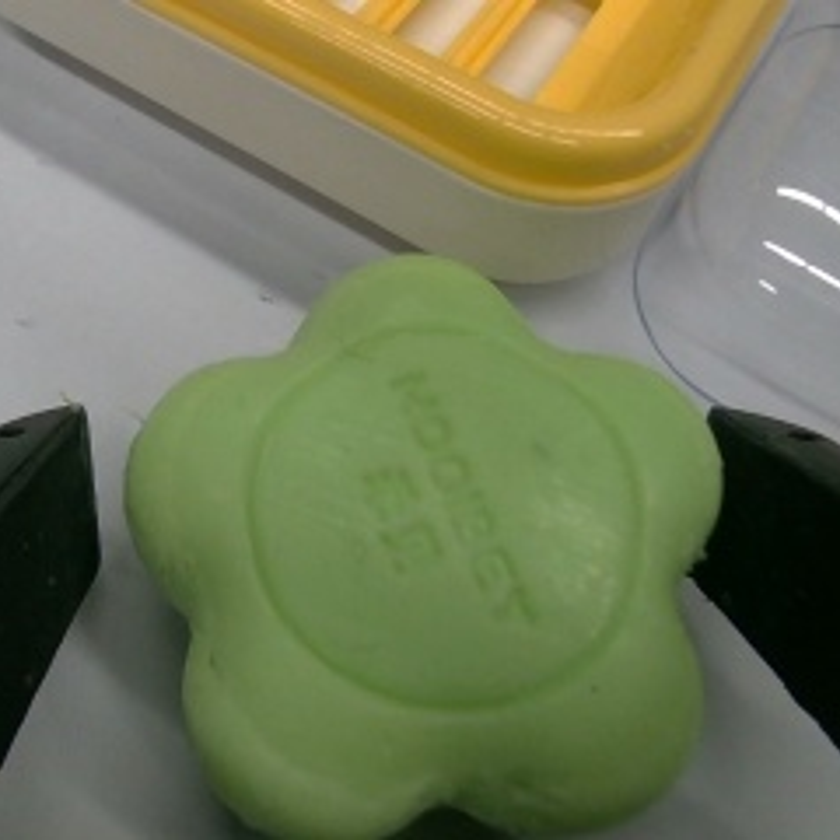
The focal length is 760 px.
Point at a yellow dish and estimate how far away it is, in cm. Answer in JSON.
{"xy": [425, 106], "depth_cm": 9.4}
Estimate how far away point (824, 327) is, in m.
0.124
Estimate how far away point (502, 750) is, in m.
0.068
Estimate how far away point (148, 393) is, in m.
0.115
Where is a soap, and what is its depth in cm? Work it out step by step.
Position in the image: (425, 561)
Opposite edges: (138, 547), (701, 547)
Size in pixels = 701 − 138 = 563 px
Physical size ≈ 5.8 cm
Distance = focal length × physical size / size in pixels = 760 × 5.8 / 563 = 7.8 cm
